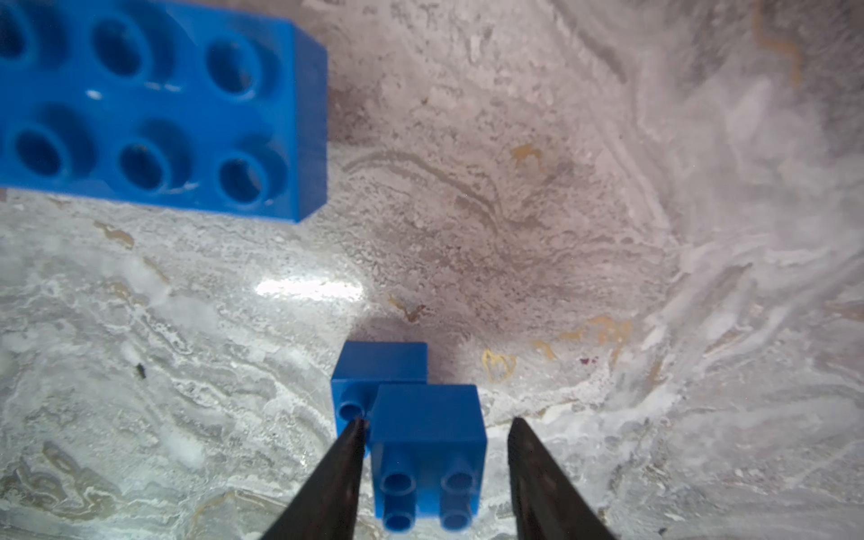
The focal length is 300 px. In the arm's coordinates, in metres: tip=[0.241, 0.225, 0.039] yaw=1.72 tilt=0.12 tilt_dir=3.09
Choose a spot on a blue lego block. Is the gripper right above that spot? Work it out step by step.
Blue lego block: pixel (427, 432)
Spot straight below the gripper: (434, 437)
Offset right in the picture ≈ -0.002 m
Offset up in the picture ≈ 0.014 m
Picture right, in the arm's axes = (cos(yaw), sin(yaw)) = (cos(1.72), sin(1.72)) = (-0.149, 0.989)
Picture up, in the arm's axes = (-sin(yaw), cos(yaw)) = (-0.989, -0.149)
Move = offset right · picture right + offset up · picture up = -0.002 · (-0.149, 0.989) + 0.014 · (-0.989, -0.149) = (-0.014, -0.004) m
New position = tip + move = (0.241, 0.225) + (-0.014, -0.004) = (0.227, 0.221) m
Length of the move = √((-0.014)² + (-0.004)²) = 0.015 m
Lined up (within 0.02 m)? 0.015 < 0.02, so yes
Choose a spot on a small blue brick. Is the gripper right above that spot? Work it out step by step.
Small blue brick: pixel (373, 364)
Spot straight below the gripper: (434, 437)
Offset right in the picture ≈ -0.021 m
Offset up in the picture ≈ 0.014 m
Picture right, in the arm's axes = (cos(yaw), sin(yaw)) = (cos(1.72), sin(1.72)) = (-0.149, 0.989)
Picture up, in the arm's axes = (-sin(yaw), cos(yaw)) = (-0.989, -0.149)
Move = offset right · picture right + offset up · picture up = -0.021 · (-0.149, 0.989) + 0.014 · (-0.989, -0.149) = (-0.011, -0.023) m
New position = tip + move = (0.241, 0.225) + (-0.011, -0.023) = (0.230, 0.202) m
Length of the move = √((-0.011)² + (-0.023)²) = 0.025 m
Lined up (within 0.02 m)? 0.025 ≥ 0.02, so no
